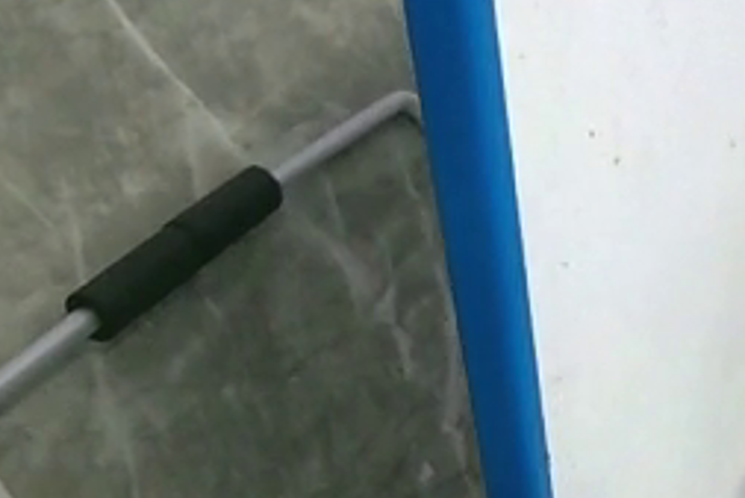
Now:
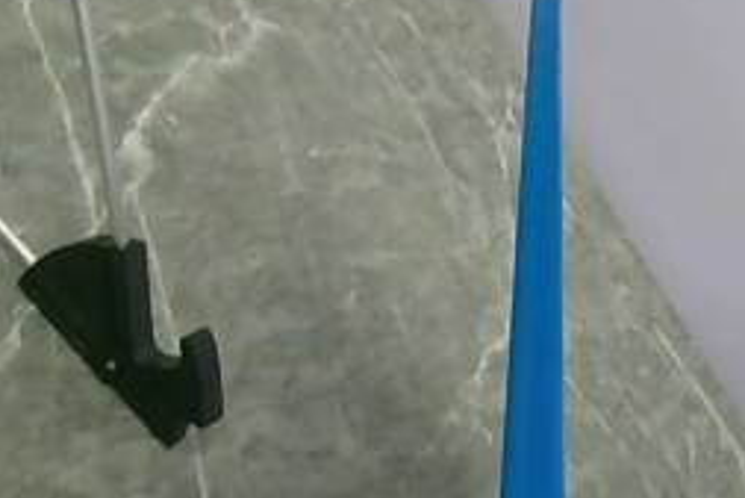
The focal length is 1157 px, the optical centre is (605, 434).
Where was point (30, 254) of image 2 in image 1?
hidden
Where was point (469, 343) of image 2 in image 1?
out of view
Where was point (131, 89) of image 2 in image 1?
out of view
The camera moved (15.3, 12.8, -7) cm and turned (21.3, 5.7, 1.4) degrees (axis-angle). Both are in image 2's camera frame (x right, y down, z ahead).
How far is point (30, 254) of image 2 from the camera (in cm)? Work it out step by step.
In image 1: hidden, so can't triangulate
Depth by eye ≈ 37.4 cm
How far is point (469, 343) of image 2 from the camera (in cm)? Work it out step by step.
In image 1: out of view, so can't triangulate
Depth by eye ≈ 54.9 cm
